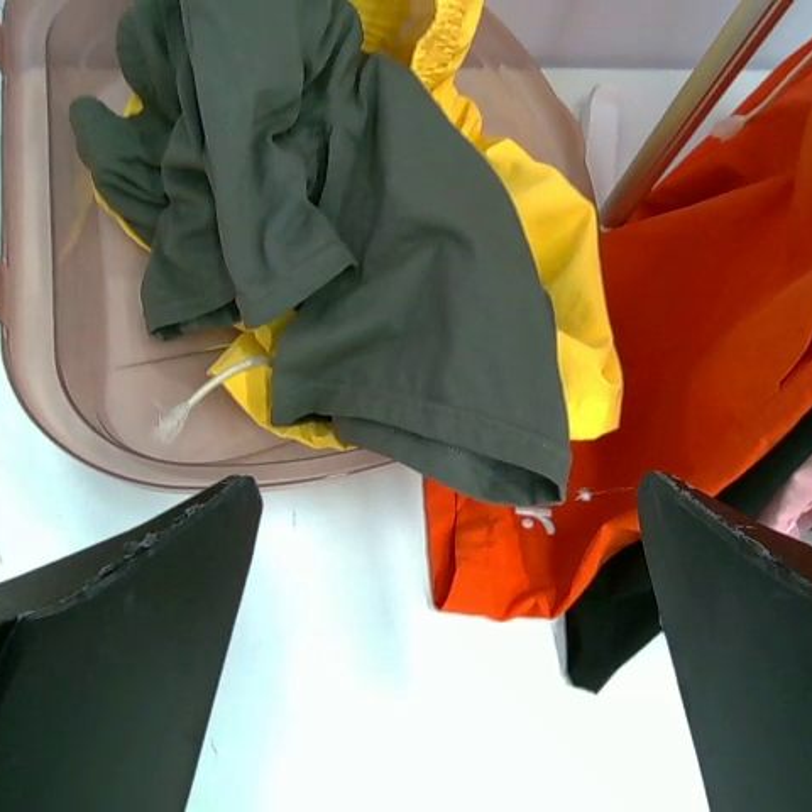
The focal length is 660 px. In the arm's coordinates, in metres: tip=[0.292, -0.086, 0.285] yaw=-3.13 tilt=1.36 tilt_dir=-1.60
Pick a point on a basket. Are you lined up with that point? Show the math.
Basket: pixel (43, 339)
Where the gripper would land, going straight down: (354, 642)
Error right in the picture ≈ -0.168 m
Error up in the picture ≈ 0.124 m
Picture right, in the arm's axes = (cos(yaw), sin(yaw)) = (cos(-3.13), sin(-3.13)) = (-1.000, -0.012)
Picture up, in the arm's axes = (-sin(yaw), cos(yaw)) = (0.012, -1.000)
Move = error right * picture right + error up * picture up = -0.168 * (-1.000, -0.012) + 0.124 * (0.012, -1.000) = (0.169, -0.122) m
New position = tip + move = (0.292, -0.086) + (0.169, -0.122) = (0.461, -0.208) m
Length of the move = sqrt(0.169^2 + (-0.122)^2) = 0.208 m
Lined up (within 0.02 m)? 0.208 >= 0.02, so no
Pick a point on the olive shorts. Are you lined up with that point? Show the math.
Olive shorts: pixel (381, 288)
Where the gripper would land, going straight down: (354, 642)
Error right in the picture ≈ -0.004 m
Error up in the picture ≈ 0.166 m
Picture right, in the arm's axes = (cos(yaw), sin(yaw)) = (cos(-3.13), sin(-3.13)) = (-1.000, -0.012)
Picture up, in the arm's axes = (-sin(yaw), cos(yaw)) = (0.012, -1.000)
Move = error right * picture right + error up * picture up = -0.004 * (-1.000, -0.012) + 0.166 * (0.012, -1.000) = (0.006, -0.166) m
New position = tip + move = (0.292, -0.086) + (0.006, -0.166) = (0.298, -0.252) m
Length of the move = sqrt(0.006^2 + (-0.166)^2) = 0.166 m
Lined up (within 0.02 m)? 0.166 >= 0.02, so no
